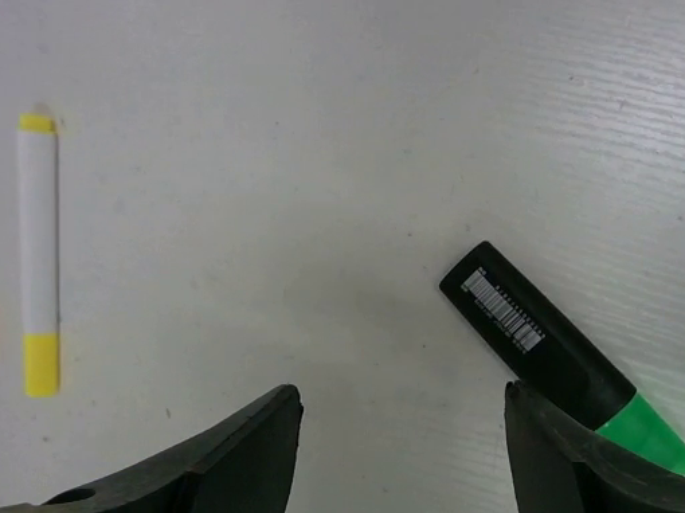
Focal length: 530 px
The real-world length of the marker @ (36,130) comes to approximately 123 millimetres.
